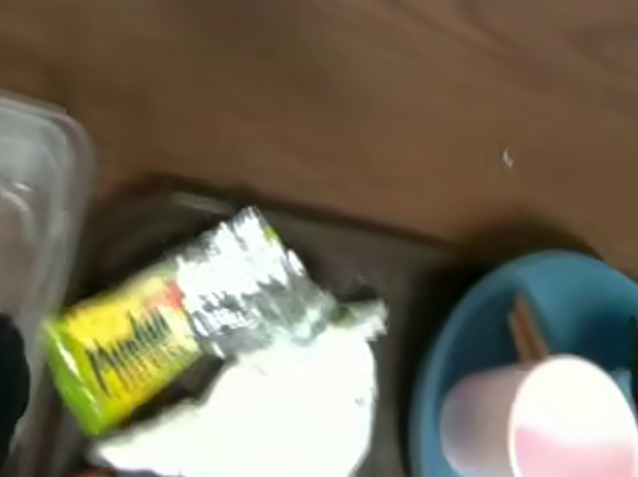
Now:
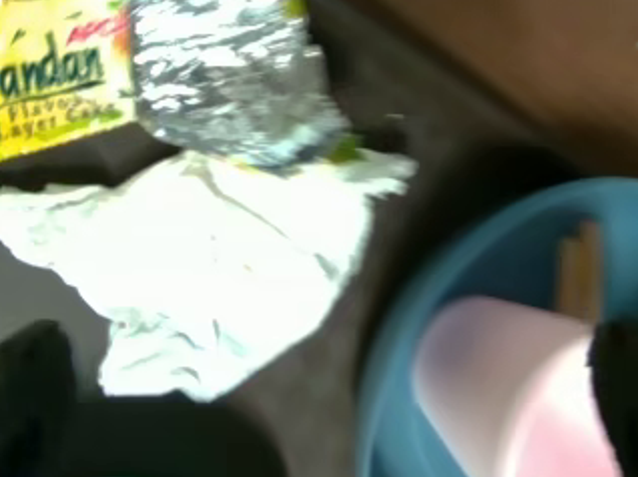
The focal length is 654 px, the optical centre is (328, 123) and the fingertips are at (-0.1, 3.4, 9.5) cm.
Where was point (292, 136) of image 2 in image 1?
[303, 320]
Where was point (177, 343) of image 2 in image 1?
out of view
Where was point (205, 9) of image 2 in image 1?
[220, 261]
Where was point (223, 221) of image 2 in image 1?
[279, 394]
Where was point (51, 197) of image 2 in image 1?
[166, 426]
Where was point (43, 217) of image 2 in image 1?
[166, 441]
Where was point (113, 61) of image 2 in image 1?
[173, 318]
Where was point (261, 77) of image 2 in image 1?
[269, 289]
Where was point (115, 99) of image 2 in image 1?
[182, 341]
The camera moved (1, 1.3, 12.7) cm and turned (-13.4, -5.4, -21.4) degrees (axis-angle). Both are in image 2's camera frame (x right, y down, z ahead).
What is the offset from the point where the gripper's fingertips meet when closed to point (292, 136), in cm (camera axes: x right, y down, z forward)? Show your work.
In image 1: (303, 320)
Lens distortion: small
Without the rotation = (303, 320) rotated by (13.4, 5.4, 21.4) degrees = (324, 154)
Shift in x = 324 − 292 = 32 px
Pixels from centre = 324 − 328 = -4 px
Depth = (focal length × move right − pixels from centre × move ahead) ÷ shift = (654 × 1 − (-4) × 12.7) ÷ 32 = (654 − (-50.8)) ÷ 32 = 704.8 ÷ 32 = 22.0 cm
Right of the camera = (x − centre x) × depth ÷ focal length = (292 − 328) × 22.0 ÷ 654 = -1.2 cm
Down from the camera = (y − centre y) × depth ÷ focal length = (136 − 123) × 22.0 ÷ 654 = 0.4 cm
From the fingertips = (right, down, depth) − fingertips = (-1.2, 0.4, 22.0) − (-0.1, 3.4, 9.5) = (-1.1, -3.0, 12.5) cm
Between the fingers? no
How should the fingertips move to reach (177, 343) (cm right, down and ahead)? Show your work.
In image 1: out of view, so can't triangulate
Estimated depth ≈ 23.4 cm
Right of the camera = (x − centre x) × depth ÷ focal length = (177 − 328) × 23.4 ÷ 654 = -5.4 cm
Down from the camera = (y − centre y) × depth ÷ focal length = (343 − 123) × 23.4 ÷ 654 = 7.9 cm
From the fingertips = (right, down, depth) − fingertips = (-5.4, 7.9, 23.4) − (-0.1, 3.4, 9.5) = (-5.3, 4.5, 13.9) cm
Between the fingers? no
